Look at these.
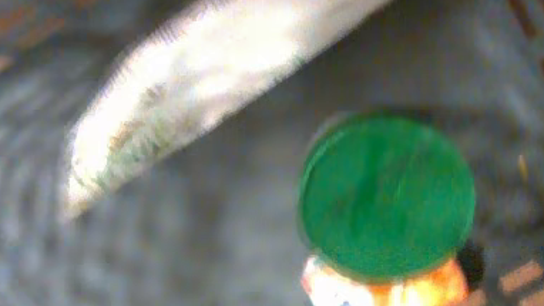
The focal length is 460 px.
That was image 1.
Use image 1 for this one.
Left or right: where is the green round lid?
right
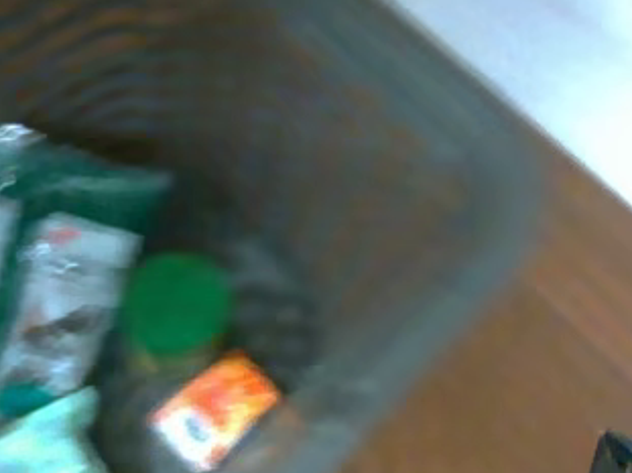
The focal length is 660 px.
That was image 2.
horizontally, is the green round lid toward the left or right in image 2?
left
